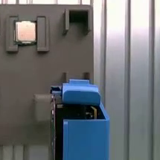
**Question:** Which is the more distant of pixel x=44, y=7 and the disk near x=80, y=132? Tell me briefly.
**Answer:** Pixel x=44, y=7, by depth.

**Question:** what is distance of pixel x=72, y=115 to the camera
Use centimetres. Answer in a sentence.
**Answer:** Its depth is about 13.7 cm.

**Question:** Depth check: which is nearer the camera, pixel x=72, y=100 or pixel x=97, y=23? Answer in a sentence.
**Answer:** Pixel x=72, y=100 sits closer.

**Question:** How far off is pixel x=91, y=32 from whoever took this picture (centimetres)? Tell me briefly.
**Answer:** 46.2 cm or so.

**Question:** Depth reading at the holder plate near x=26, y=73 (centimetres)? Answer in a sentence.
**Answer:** I'd say 44.8 cm.

